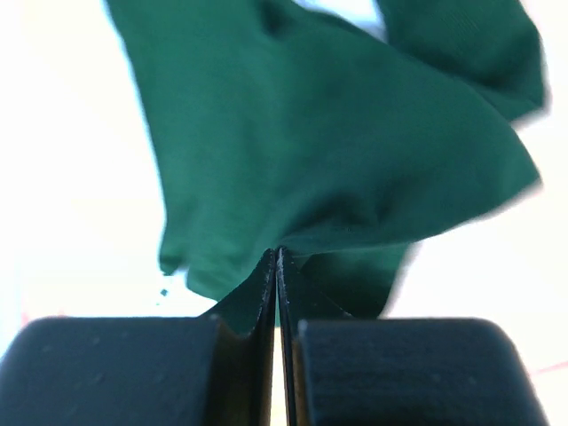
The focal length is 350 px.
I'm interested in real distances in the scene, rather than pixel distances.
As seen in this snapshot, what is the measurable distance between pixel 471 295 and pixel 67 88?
346 mm

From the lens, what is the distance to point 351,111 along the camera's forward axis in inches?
6.84

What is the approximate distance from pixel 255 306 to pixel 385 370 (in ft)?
0.188

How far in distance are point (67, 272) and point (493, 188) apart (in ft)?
1.645

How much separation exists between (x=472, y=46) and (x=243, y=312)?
14.6cm

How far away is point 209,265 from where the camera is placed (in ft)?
0.855

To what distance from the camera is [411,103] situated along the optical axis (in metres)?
0.159

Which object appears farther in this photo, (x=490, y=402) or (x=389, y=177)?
(x=389, y=177)

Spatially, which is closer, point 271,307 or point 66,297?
point 271,307

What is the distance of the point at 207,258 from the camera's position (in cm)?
25.9

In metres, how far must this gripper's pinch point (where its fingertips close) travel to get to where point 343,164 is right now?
0.067

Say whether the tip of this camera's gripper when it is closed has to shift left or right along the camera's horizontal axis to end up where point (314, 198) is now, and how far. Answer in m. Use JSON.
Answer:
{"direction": "right", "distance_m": 0.021}

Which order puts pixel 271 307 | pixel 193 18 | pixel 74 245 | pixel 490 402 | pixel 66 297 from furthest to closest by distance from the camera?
pixel 66 297 > pixel 74 245 > pixel 193 18 > pixel 271 307 > pixel 490 402

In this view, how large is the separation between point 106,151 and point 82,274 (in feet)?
0.720

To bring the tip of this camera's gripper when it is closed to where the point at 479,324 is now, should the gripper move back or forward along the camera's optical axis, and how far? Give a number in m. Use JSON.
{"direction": "back", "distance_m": 0.115}

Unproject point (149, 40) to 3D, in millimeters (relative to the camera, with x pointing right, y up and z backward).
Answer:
(-82, 108, -215)

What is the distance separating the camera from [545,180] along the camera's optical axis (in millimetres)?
159

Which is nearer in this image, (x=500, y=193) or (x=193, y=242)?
(x=500, y=193)

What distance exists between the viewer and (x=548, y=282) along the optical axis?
0.588 feet

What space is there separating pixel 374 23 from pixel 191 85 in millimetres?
115

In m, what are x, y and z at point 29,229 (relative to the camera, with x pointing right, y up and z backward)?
(-0.336, -0.024, -0.456)

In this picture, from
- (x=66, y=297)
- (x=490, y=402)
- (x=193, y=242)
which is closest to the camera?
(x=490, y=402)

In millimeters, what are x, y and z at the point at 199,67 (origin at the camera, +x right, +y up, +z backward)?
(-49, 87, -208)

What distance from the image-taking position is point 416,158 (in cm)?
16.8

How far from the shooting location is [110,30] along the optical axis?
0.787 feet

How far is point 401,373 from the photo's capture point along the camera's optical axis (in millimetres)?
31

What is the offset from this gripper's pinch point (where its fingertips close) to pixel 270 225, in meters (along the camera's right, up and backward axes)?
(-0.005, 0.011, -0.071)
